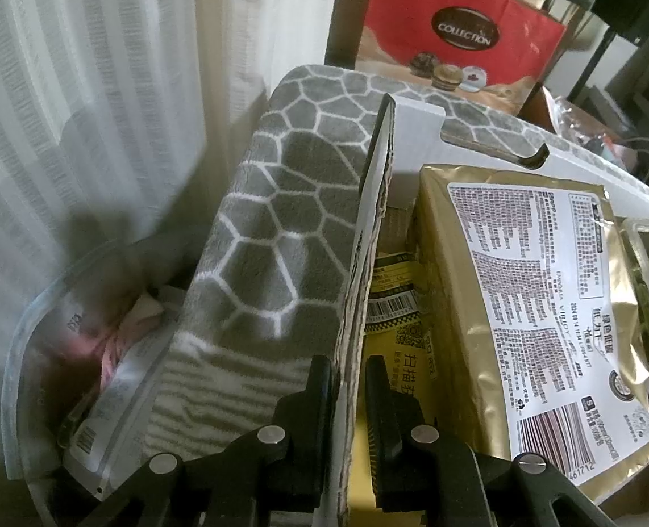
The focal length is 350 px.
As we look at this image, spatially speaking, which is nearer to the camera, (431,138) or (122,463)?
(431,138)

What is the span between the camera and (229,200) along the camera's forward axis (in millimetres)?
184

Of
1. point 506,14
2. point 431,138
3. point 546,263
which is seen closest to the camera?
point 546,263

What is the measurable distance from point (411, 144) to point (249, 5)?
178 millimetres

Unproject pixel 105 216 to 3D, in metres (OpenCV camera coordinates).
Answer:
(-0.227, -0.051, 0.313)

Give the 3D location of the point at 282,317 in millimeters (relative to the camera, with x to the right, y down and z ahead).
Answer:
(-19, 23, 152)

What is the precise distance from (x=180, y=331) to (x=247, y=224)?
0.207 ft

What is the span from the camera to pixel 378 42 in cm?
48.0

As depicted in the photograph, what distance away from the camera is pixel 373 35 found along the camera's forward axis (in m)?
0.469

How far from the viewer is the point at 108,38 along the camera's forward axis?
183 millimetres

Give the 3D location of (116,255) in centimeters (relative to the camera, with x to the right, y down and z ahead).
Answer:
(-24.8, -1.3, 36.6)

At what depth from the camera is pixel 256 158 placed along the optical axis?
0.198 meters

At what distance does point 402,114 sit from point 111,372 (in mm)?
470

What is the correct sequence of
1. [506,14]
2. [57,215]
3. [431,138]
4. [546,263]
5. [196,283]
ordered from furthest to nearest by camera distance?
[506,14] → [57,215] → [196,283] → [431,138] → [546,263]

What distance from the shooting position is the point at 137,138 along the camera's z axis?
27.8 centimetres

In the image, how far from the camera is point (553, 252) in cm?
11.7

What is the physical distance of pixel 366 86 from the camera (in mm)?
238

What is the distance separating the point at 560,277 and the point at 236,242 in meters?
0.147

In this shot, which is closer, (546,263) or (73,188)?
(546,263)

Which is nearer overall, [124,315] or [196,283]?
[196,283]

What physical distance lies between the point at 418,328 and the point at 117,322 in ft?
1.481

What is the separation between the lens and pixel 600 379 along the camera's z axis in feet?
0.325
